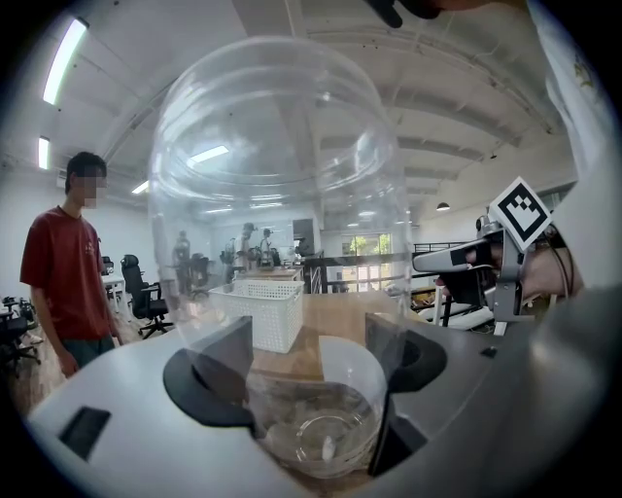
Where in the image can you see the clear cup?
[283,176]

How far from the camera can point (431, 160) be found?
3421 mm
